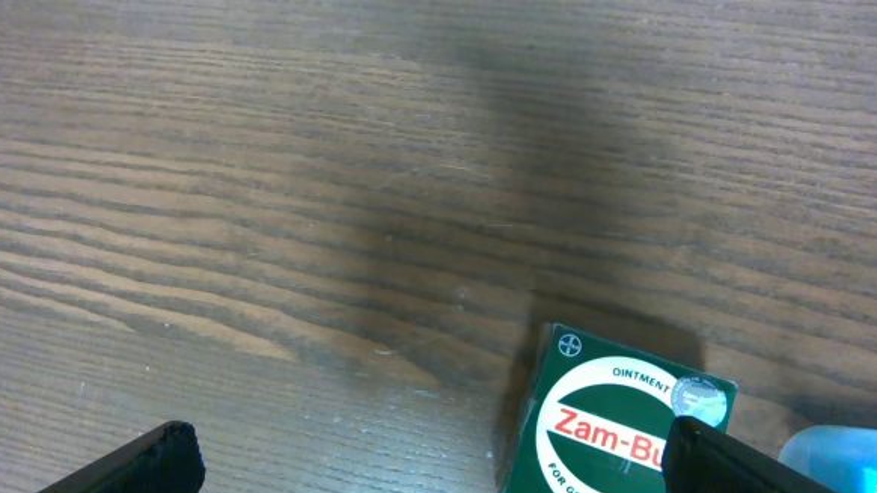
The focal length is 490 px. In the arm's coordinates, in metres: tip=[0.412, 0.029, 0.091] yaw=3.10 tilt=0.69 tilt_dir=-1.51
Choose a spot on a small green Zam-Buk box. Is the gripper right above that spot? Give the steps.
Small green Zam-Buk box: pixel (612, 392)
Where the gripper would land: (437, 417)
Offset right in the image: about 0.060 m
Offset up in the image: about 0.010 m
Image right, in the arm's axes = (cos(yaw), sin(yaw)) = (cos(3.10), sin(3.10)) = (-0.999, 0.042)
Image up, in the arm's axes = (-sin(yaw), cos(yaw)) = (-0.042, -0.999)
Move = offset right * image right + offset up * image up = 0.060 * (-0.999, 0.042) + 0.010 * (-0.042, -0.999) = (-0.060, -0.007) m
Goal = tip + move = (0.412, 0.029) + (-0.060, -0.007) = (0.352, 0.022) m
Distance to move = sqrt((-0.060)^2 + (-0.007)^2) = 0.060 m
Lined up (within 0.02 m)? 0.060 >= 0.02, so no
